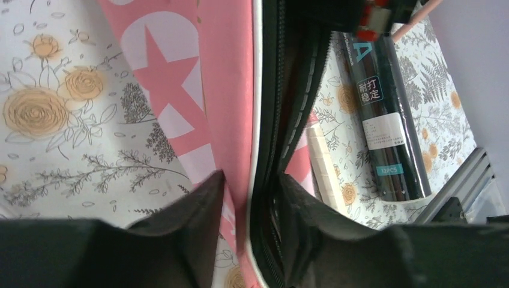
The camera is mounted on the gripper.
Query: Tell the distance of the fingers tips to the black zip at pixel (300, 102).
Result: Around 2.1 inches to the black zip at pixel (300, 102).
